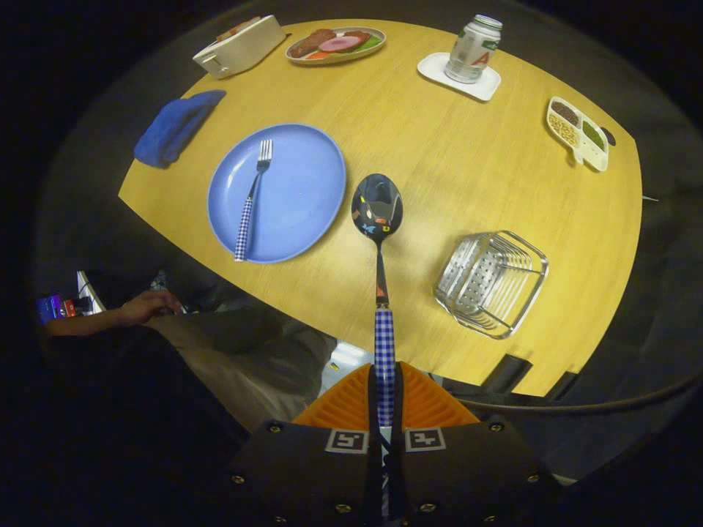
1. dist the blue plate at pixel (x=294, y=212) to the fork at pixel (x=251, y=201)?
64 mm
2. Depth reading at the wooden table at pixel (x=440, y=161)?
274 mm
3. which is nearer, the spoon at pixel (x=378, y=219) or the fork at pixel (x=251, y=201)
The spoon
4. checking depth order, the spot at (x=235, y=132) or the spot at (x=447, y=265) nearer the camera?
The spot at (x=447, y=265)
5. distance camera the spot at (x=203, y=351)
285 mm
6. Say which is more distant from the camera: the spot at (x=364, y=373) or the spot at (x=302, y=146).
The spot at (x=302, y=146)
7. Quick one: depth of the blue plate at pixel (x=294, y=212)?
301 mm
